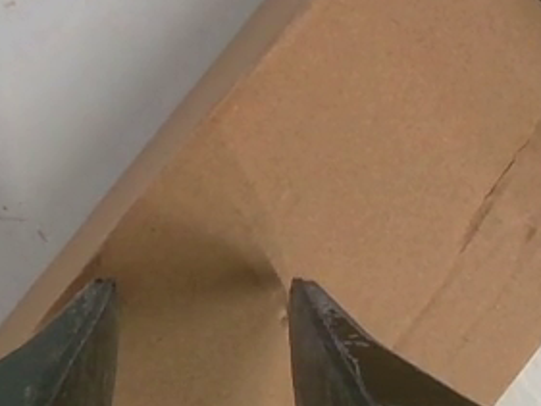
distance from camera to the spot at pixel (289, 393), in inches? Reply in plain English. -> The spot at pixel (289, 393) appears at a camera distance of 6.2 in.
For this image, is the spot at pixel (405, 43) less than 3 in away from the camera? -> no
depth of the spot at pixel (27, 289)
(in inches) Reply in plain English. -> The range from the camera to the spot at pixel (27, 289) is 7.5 in.
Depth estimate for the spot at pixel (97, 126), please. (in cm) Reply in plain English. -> The spot at pixel (97, 126) sits 18.8 cm from the camera.
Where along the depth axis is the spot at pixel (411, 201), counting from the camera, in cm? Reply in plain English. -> The spot at pixel (411, 201) appears at a camera distance of 15.7 cm.
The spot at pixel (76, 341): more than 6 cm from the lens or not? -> yes
